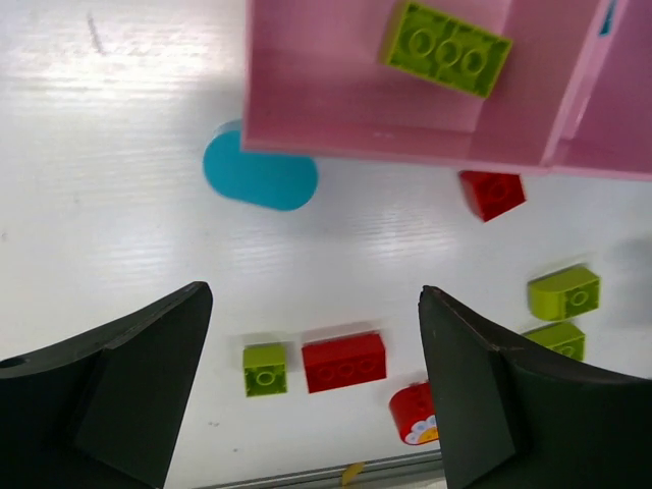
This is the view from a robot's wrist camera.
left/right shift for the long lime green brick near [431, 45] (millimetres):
60 to the right
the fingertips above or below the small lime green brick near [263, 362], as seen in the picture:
above
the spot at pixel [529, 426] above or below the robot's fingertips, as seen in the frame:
below
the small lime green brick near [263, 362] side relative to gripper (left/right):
left
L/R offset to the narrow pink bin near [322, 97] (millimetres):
3 to the right
